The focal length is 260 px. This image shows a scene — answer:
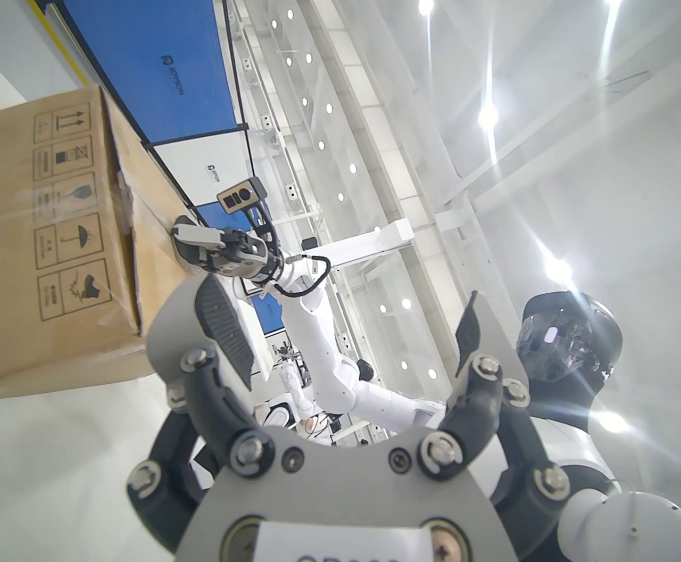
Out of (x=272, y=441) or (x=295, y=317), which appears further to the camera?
(x=295, y=317)

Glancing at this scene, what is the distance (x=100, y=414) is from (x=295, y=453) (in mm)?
409

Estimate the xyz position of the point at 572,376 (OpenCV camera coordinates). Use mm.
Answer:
(408, 175, 439)

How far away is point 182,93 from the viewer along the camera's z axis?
86.98 inches

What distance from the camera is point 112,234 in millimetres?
181

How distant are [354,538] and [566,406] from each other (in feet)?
1.901

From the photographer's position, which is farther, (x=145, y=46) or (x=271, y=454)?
(x=145, y=46)

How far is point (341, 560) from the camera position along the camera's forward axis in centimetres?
4.3

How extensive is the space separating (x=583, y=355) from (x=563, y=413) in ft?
0.368

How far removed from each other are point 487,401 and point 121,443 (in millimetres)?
466

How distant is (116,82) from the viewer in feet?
6.330

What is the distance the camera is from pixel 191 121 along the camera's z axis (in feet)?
8.221

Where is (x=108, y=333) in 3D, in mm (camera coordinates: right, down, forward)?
(-162, 36, 164)

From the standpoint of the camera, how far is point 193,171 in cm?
317.2

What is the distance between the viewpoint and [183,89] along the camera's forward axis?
7.130 feet

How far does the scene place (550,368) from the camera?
0.459 m

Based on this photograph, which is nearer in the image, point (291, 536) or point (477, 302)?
point (291, 536)
